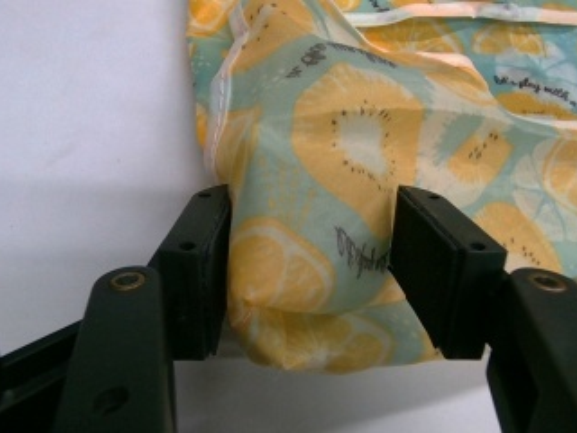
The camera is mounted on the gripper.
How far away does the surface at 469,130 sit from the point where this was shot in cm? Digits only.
12.6
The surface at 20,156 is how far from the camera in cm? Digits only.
11.5
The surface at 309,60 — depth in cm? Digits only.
10.0
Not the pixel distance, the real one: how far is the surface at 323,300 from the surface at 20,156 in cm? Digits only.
9.8
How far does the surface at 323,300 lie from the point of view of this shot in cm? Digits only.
9.2
